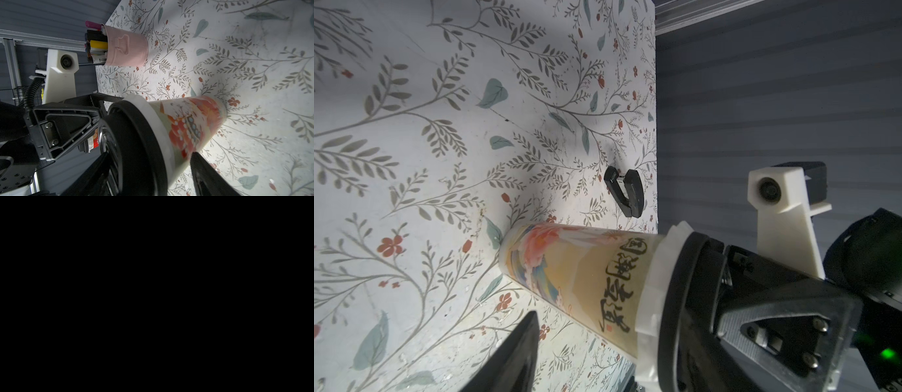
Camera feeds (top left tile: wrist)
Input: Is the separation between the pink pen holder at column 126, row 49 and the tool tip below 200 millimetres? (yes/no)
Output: No
